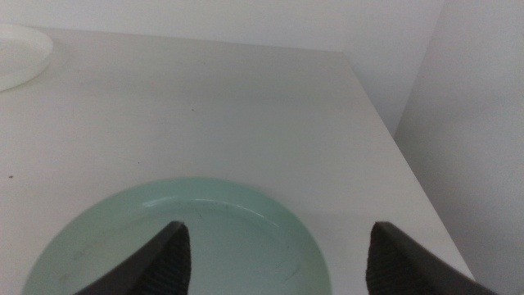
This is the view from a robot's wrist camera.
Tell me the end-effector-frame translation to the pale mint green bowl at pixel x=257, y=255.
Left: 10 mm, down: 93 mm and forward: 121 mm.

